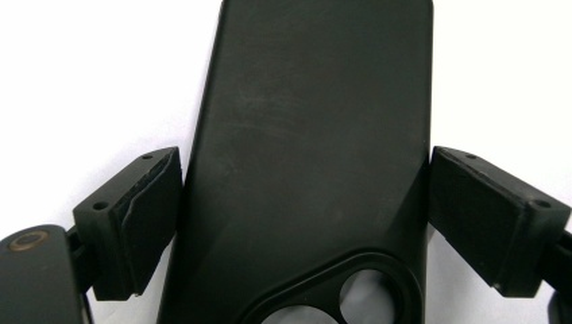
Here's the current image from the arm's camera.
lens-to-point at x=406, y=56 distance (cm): 9.8
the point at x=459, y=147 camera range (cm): 10.8
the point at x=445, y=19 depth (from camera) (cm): 11.9
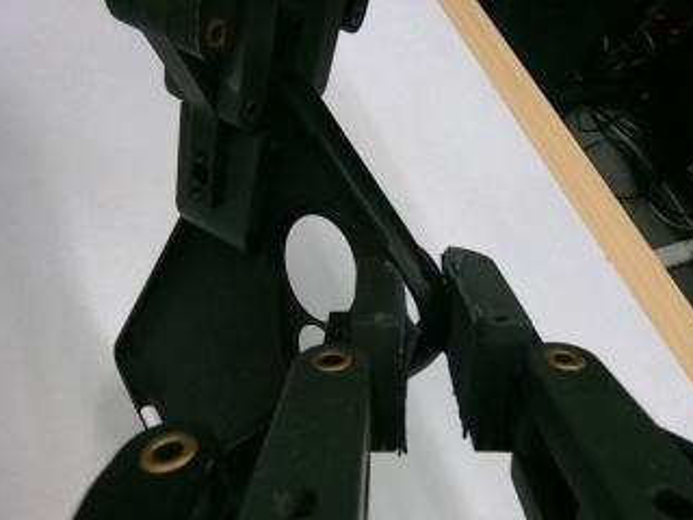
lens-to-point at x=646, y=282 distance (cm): 41.3
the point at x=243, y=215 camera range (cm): 10.5
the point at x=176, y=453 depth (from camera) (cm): 6.0
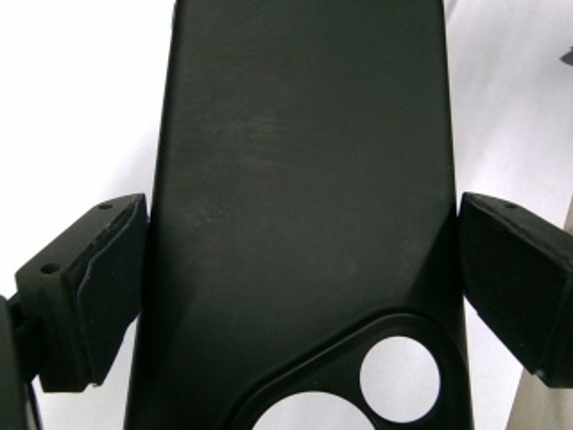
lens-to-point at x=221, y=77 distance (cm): 9.3
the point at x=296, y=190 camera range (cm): 8.9
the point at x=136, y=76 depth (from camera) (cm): 23.5
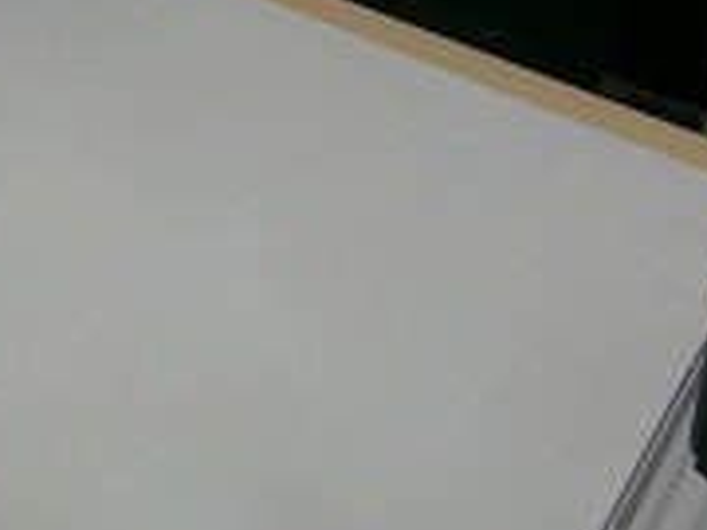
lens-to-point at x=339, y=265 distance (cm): 32.3
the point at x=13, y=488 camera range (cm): 21.4
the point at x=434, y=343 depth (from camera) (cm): 29.8
